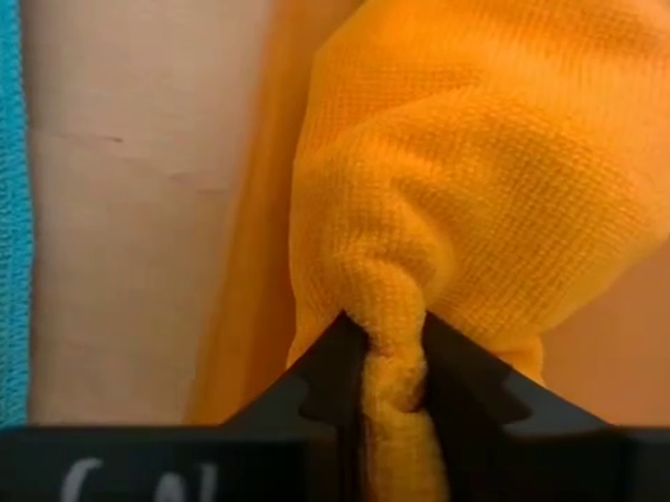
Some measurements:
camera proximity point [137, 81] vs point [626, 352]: point [137, 81]
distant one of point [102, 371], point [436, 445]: point [102, 371]
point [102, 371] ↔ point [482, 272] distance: 9.5 cm
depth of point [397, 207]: 9.0 cm
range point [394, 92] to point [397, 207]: 3.0 cm
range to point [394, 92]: 10.3 cm
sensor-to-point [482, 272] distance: 9.7 cm
